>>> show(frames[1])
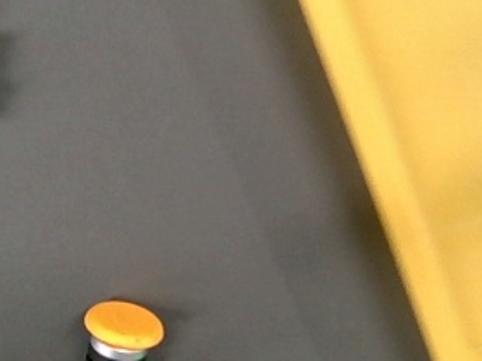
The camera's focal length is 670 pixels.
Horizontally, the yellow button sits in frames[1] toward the left.
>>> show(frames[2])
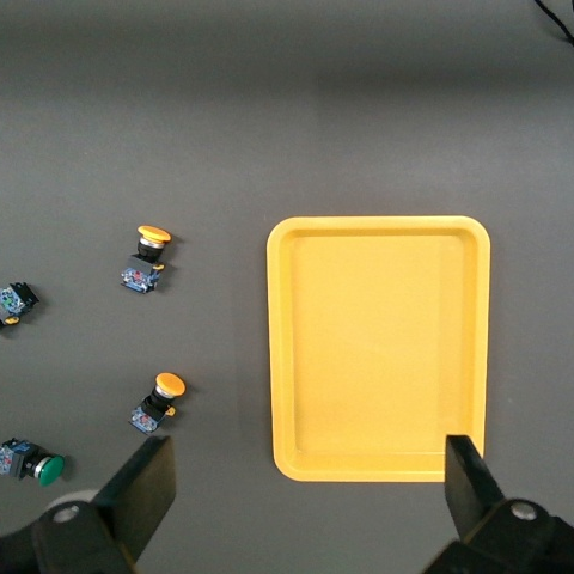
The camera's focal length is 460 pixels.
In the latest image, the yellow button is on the left.
